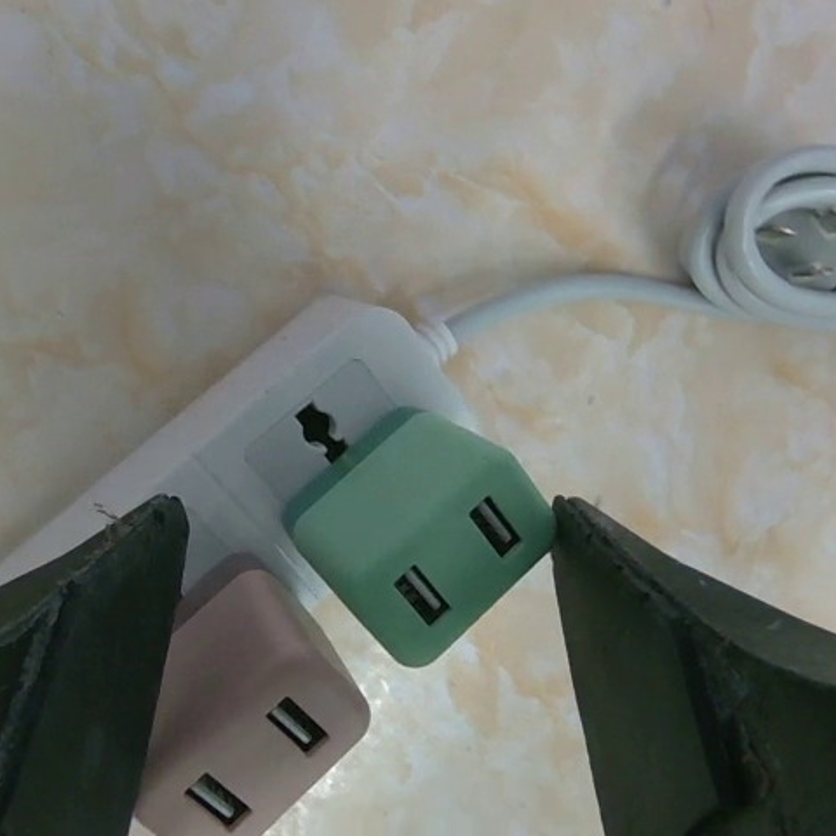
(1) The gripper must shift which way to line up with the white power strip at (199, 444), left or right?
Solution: left
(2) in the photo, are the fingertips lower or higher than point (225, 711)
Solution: higher
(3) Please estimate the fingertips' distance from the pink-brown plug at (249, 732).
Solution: about 0.045 metres
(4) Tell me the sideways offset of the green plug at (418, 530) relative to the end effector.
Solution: right 0.009 metres
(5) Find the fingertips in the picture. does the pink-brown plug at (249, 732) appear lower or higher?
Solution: lower
